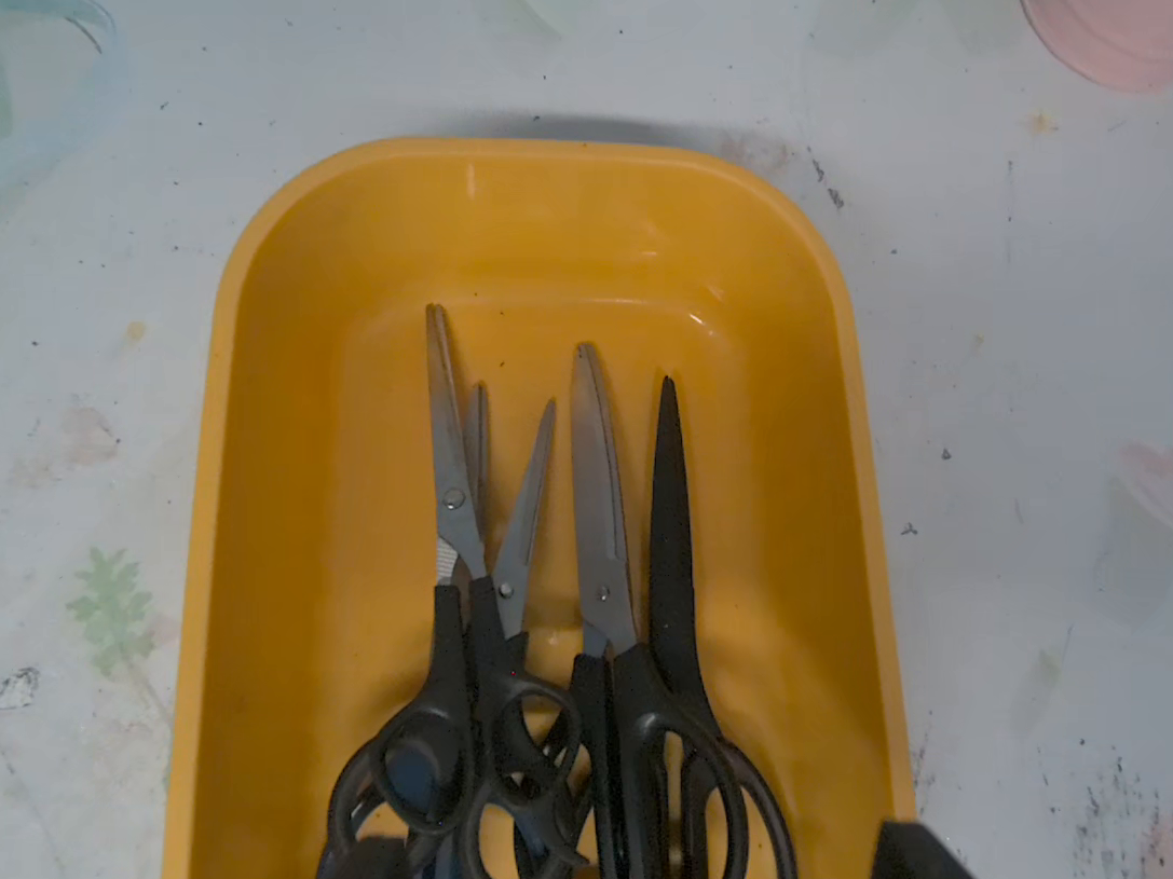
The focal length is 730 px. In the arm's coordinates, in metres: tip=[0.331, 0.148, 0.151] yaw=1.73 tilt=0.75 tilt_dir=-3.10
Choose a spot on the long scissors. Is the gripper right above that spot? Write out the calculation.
Long scissors: pixel (624, 692)
Where the gripper would land: (581, 760)
Error right in the picture ≈ 0.014 m
Error up in the picture ≈ 0.015 m
Picture right, in the arm's axes = (cos(yaw), sin(yaw)) = (cos(1.73), sin(1.73)) = (-0.159, 0.987)
Picture up, in the arm's axes = (-sin(yaw), cos(yaw)) = (-0.987, -0.159)
Move = error right × picture right + error up × picture up = 0.014 × (-0.159, 0.987) + 0.015 × (-0.987, -0.159) = (-0.017, 0.011) m
Target = tip + move = (0.331, 0.148) + (-0.017, 0.011) = (0.314, 0.159) m
Length of the move = √((-0.017)² + 0.011²) = 0.02025 m
Lined up (within 0.02 m)? 0.02025 ≥ 0.02, so no
